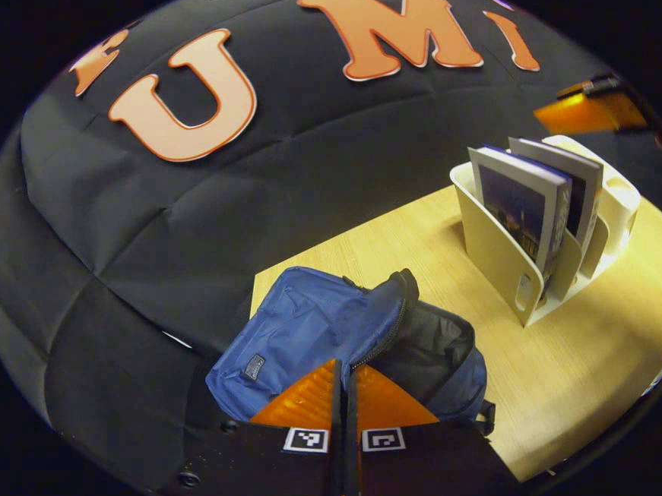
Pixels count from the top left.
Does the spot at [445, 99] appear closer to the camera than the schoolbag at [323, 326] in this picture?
No.

